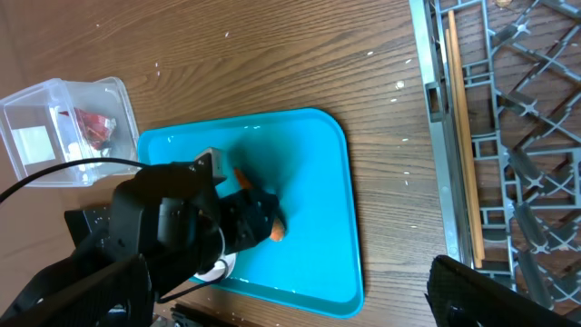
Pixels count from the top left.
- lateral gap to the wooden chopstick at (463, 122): right 16.1 cm
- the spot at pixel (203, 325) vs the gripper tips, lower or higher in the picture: lower
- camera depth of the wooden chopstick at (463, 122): 27.0 cm
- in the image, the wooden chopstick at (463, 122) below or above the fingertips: above
